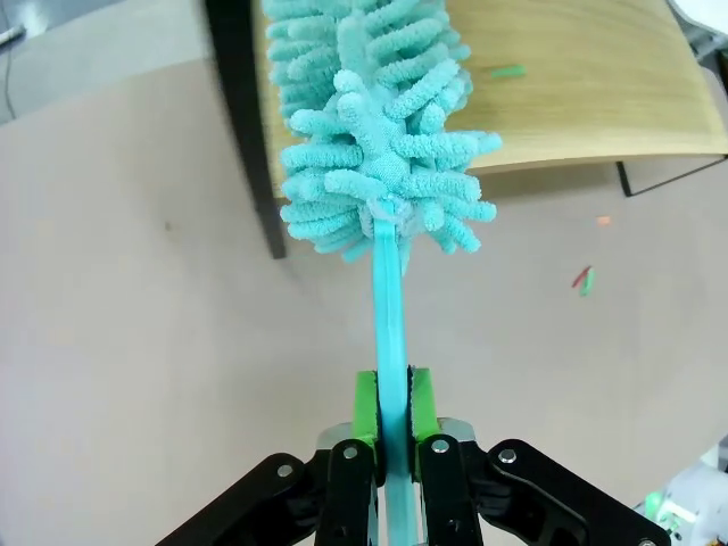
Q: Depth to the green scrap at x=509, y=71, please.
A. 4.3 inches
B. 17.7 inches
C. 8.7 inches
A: C
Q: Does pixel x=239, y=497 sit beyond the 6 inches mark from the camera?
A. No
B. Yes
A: A
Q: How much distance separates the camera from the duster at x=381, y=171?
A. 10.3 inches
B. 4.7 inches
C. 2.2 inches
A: B
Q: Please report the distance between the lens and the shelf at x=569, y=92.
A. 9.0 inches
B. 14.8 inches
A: A
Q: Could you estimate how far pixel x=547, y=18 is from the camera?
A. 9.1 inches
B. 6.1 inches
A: A
